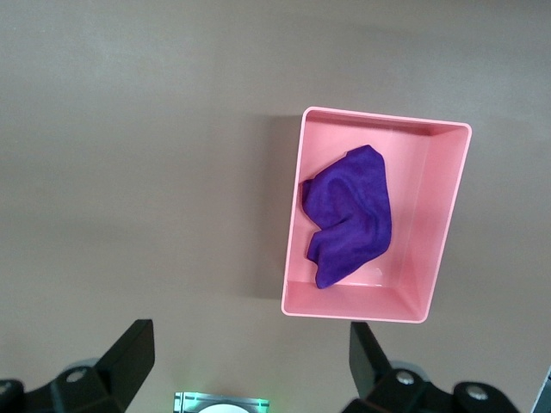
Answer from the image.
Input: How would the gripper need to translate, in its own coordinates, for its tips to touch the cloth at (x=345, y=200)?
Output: 5.0 in to the right, 1.1 in up, 15.4 in forward
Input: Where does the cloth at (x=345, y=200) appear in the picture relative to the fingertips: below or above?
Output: above
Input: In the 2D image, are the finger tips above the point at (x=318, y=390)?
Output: yes
